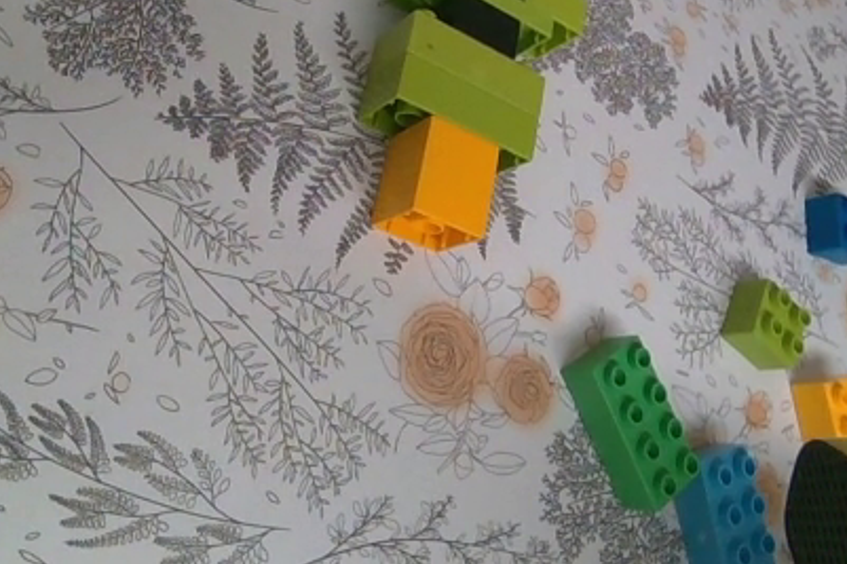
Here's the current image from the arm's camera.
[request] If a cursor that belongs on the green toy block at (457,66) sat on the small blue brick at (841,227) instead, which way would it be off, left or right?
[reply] right
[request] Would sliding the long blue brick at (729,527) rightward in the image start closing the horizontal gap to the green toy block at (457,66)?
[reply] no
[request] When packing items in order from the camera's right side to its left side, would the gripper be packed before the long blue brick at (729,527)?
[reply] no
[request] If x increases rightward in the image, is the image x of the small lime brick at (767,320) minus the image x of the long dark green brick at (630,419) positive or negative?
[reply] positive
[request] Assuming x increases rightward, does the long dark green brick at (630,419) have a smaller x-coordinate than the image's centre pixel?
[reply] no
